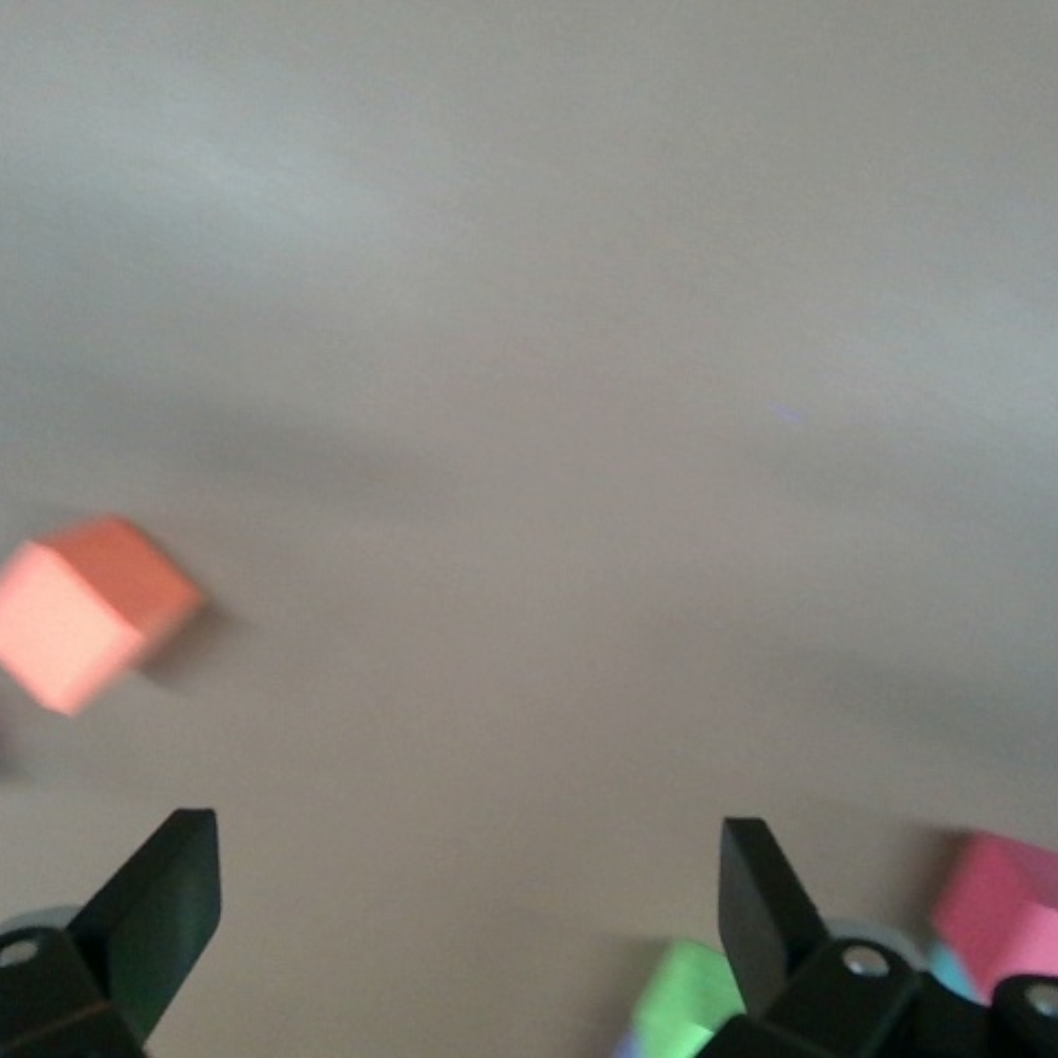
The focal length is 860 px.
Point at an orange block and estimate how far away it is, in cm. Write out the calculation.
Location: (80, 609)
Opposite edges: (14, 676), (151, 539)
Size in pixels = √((151 − 14)² + (676 − 539)²) = 194 px
True size ≈ 9.0 cm
Distance from the camera = focal length × true size / size in pixels = 860 × 9.0 / 194 = 39.9 cm
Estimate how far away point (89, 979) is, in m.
0.103
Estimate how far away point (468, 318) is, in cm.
39.7
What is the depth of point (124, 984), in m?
0.117
